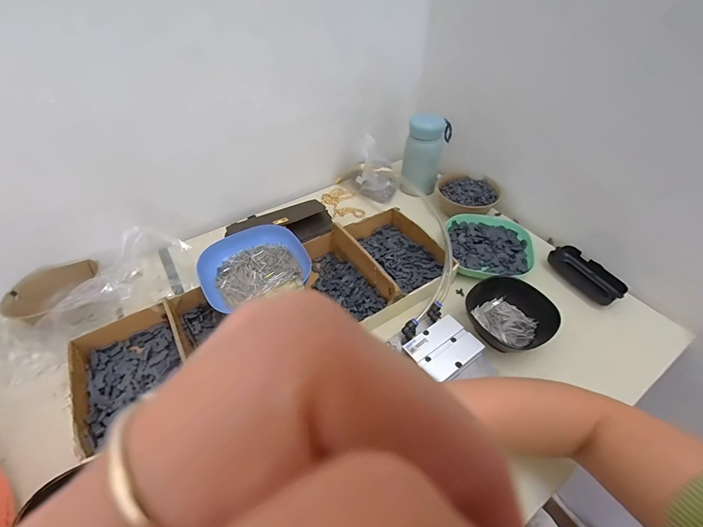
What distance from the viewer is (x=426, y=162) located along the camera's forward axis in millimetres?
654

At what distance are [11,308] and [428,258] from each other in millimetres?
592

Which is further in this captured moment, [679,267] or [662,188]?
[679,267]

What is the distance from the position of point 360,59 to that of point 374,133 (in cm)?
13.1

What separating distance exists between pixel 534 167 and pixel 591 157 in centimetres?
12.6

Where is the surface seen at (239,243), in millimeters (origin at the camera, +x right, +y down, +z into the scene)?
(-167, -30, 514)

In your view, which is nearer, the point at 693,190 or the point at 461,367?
the point at 693,190

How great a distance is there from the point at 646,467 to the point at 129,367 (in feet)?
1.759

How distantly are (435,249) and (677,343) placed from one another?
35.2 centimetres

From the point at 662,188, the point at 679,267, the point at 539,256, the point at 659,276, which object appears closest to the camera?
the point at 662,188

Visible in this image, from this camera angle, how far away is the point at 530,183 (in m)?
0.524

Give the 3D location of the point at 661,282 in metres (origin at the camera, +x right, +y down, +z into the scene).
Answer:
(0.392, 0.024, 0.435)

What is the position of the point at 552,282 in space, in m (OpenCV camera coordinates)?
(0.319, 0.030, 0.546)

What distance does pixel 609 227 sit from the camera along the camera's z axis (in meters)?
0.433

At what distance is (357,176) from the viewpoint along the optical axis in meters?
0.703

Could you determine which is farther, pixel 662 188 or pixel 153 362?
pixel 153 362

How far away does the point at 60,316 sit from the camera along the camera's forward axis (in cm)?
41.3

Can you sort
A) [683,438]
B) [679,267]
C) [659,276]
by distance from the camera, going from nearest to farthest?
[683,438] < [679,267] < [659,276]

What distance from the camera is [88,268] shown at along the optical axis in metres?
0.514

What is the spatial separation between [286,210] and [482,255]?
33.8 centimetres

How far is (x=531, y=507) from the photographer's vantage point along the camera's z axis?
35.1 centimetres

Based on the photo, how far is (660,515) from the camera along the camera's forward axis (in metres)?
0.257

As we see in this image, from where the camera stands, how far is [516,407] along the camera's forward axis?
30.7 cm
